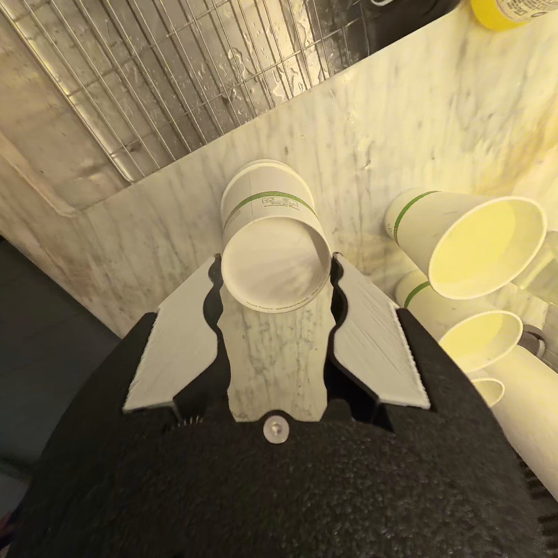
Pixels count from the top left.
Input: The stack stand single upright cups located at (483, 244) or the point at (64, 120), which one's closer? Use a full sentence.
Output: Between the stack stand single upright cups located at (483, 244) and the point at (64, 120), the nearer to the camera turns out to be the stack stand single upright cups located at (483, 244).
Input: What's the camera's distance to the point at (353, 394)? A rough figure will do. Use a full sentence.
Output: From the viewpoint of this photo, the point at (353, 394) is 67 mm away.
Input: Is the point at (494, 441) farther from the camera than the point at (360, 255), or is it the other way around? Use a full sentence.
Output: Of the point at (494, 441) and the point at (360, 255), the more distant from the viewpoint is the point at (360, 255).
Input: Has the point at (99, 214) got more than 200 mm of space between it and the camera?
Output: yes
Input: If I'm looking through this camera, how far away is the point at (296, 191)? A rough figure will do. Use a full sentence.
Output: Along the camera's viewing axis, the point at (296, 191) is 171 mm out.
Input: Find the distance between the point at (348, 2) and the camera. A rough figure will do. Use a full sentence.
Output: From the viewpoint of this photo, the point at (348, 2) is 303 mm away.
